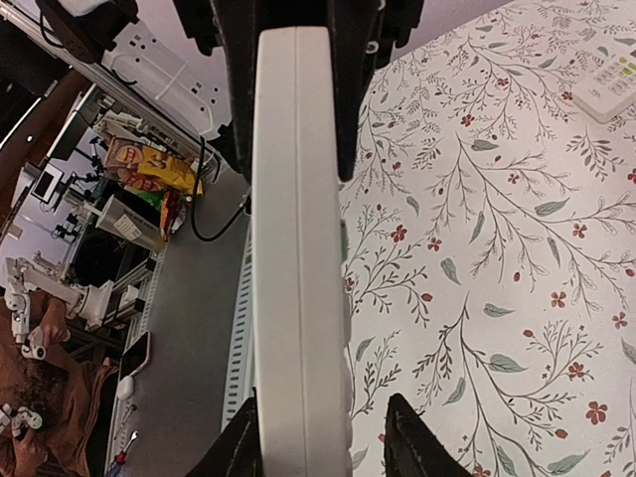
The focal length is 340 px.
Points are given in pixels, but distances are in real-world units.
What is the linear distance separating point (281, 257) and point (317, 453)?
44mm

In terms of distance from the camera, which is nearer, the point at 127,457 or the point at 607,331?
the point at 607,331

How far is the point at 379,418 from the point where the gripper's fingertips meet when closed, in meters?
0.210

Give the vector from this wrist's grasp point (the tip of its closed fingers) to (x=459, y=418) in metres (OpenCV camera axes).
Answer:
(0.108, 0.089, 0.130)

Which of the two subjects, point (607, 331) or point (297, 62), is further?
point (607, 331)

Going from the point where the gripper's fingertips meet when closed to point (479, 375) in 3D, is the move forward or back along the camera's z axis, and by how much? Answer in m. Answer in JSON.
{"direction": "forward", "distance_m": 0.138}

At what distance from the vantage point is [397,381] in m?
0.274

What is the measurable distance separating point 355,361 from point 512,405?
15.5 centimetres

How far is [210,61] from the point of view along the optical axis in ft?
1.956

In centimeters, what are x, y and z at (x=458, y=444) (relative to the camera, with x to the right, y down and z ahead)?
(10.7, 16.0, 21.2)

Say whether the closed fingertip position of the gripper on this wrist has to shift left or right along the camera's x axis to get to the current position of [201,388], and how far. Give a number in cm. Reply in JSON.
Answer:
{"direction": "left", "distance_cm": 17.3}

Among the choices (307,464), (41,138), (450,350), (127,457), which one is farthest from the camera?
(41,138)

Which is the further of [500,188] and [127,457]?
[127,457]

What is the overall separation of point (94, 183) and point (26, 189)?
79.4 cm

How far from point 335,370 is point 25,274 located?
1.073 meters

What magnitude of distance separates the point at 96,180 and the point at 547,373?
399.8 centimetres

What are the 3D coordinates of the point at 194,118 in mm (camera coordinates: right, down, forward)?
(-165, -156, 410)

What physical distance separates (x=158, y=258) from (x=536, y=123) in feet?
2.686

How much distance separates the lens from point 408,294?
311mm

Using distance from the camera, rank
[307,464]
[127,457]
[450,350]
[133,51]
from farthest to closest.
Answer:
[127,457], [133,51], [450,350], [307,464]

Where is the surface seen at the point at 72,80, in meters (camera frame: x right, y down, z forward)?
(-3.354, -2.112, 3.414)

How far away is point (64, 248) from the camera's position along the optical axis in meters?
3.085

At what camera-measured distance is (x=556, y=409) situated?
0.179m

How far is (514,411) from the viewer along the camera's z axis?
19.9 centimetres

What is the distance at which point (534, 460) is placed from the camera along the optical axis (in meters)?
0.170

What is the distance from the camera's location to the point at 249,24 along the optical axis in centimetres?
8.1

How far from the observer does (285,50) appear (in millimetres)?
79
